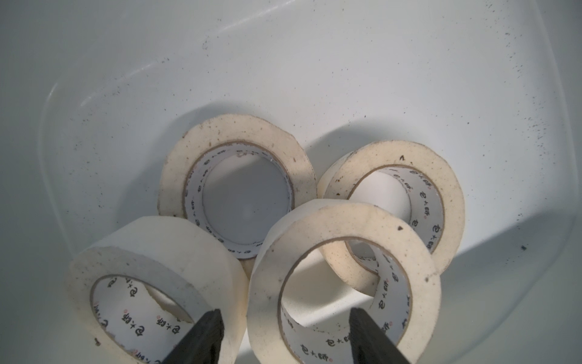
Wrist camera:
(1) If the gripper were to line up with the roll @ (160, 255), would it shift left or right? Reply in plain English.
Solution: Left for the roll @ (160, 255).
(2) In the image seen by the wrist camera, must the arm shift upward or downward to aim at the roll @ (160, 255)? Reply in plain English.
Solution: Shift up.
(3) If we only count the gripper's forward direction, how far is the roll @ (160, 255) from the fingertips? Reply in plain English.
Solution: About 19 millimeters, forward only.
